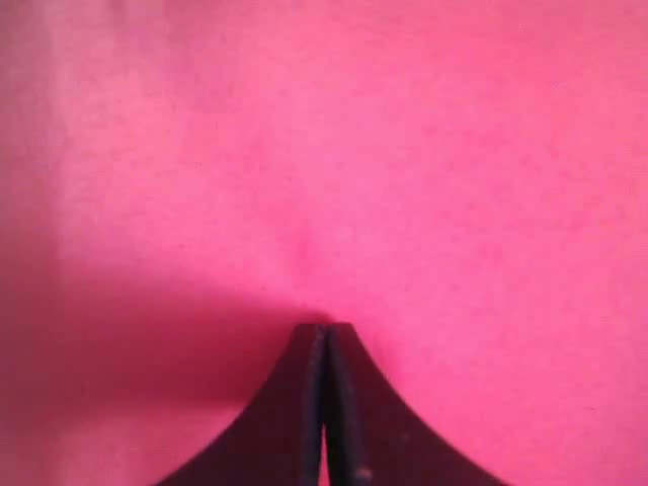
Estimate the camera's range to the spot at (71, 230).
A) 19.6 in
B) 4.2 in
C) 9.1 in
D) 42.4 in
B

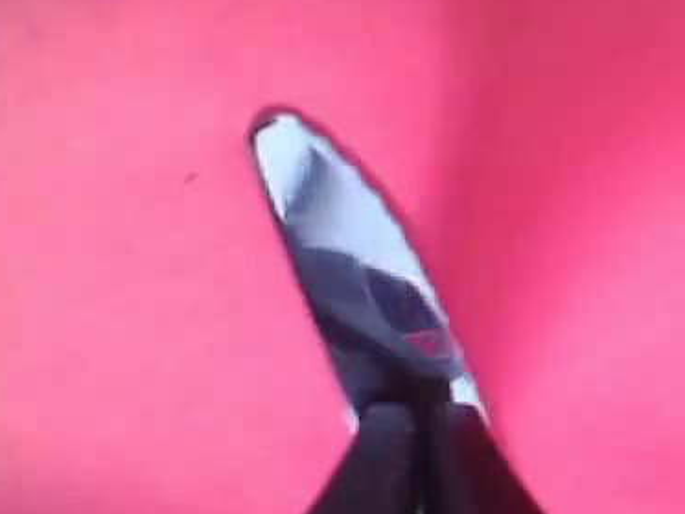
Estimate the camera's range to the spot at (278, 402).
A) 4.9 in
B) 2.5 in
A

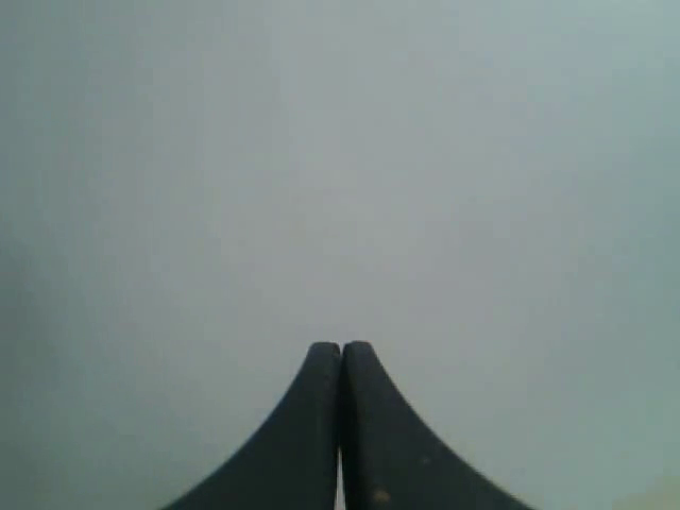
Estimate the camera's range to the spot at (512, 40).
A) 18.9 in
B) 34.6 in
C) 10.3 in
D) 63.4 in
A

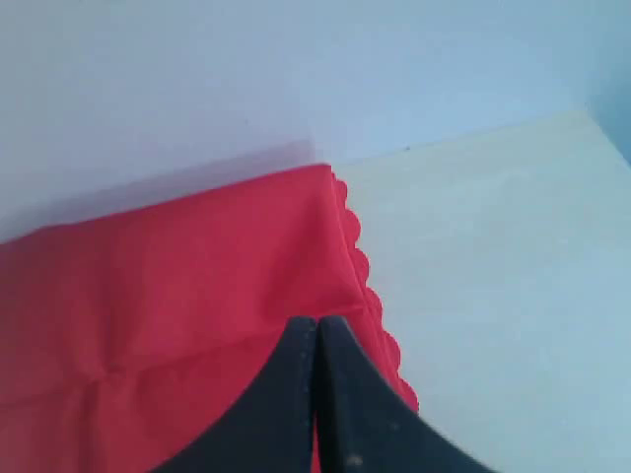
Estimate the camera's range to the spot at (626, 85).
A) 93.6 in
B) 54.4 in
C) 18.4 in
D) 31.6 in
C

